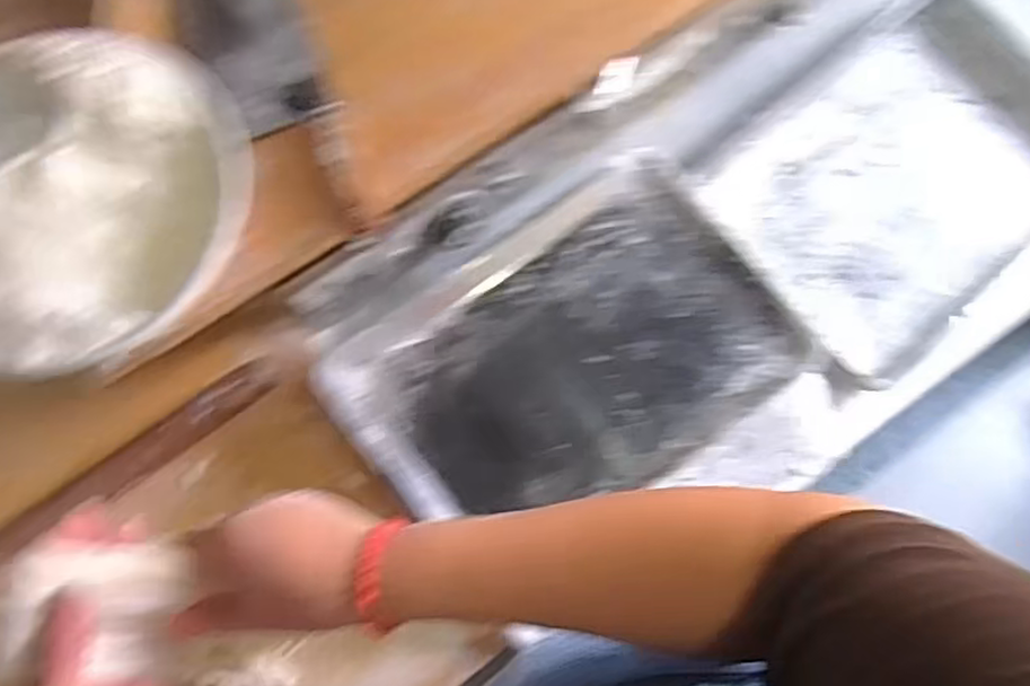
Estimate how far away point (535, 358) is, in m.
0.625
